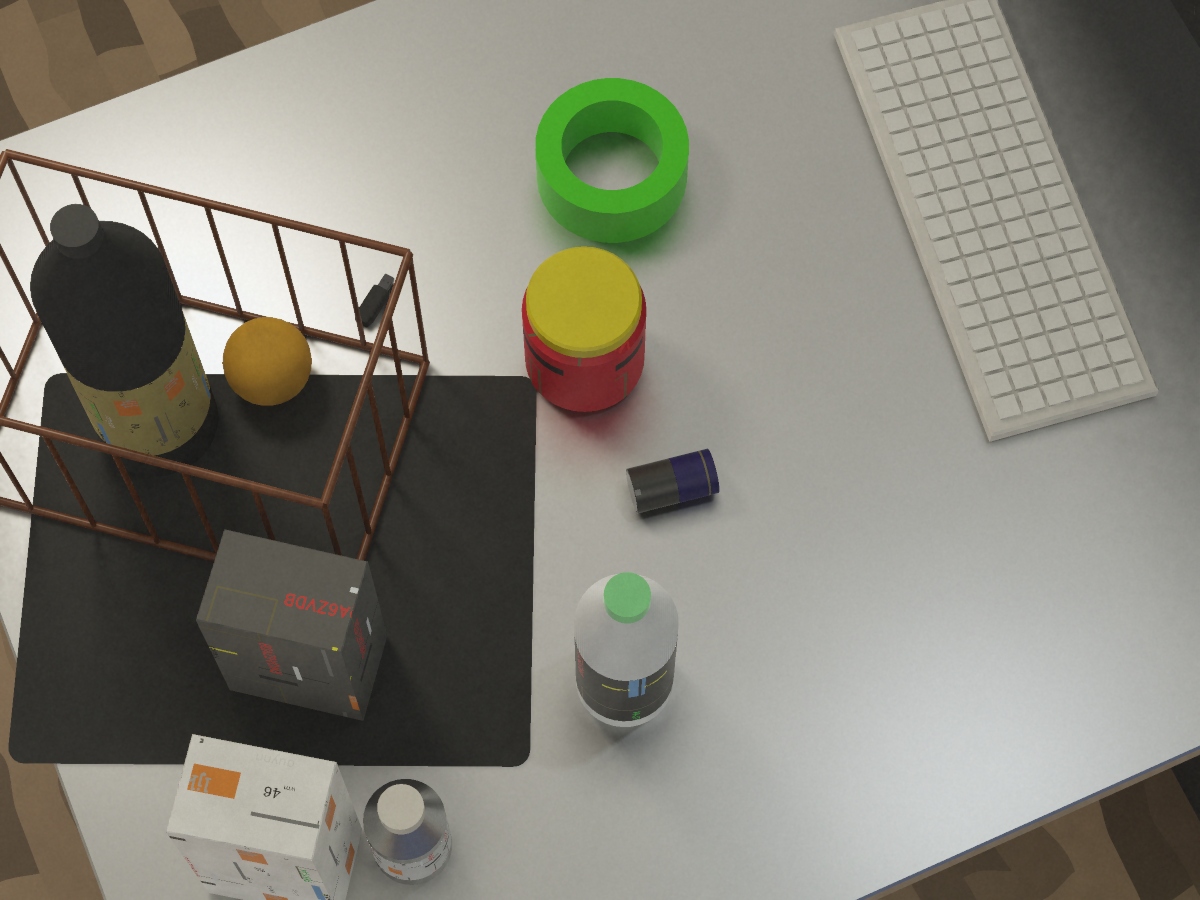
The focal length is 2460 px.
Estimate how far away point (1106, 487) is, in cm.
178.5
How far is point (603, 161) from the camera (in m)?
1.885
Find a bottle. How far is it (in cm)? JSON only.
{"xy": [408, 831], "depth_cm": 158.7}
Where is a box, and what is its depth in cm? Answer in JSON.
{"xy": [264, 822], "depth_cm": 150.9}
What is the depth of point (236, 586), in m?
1.588
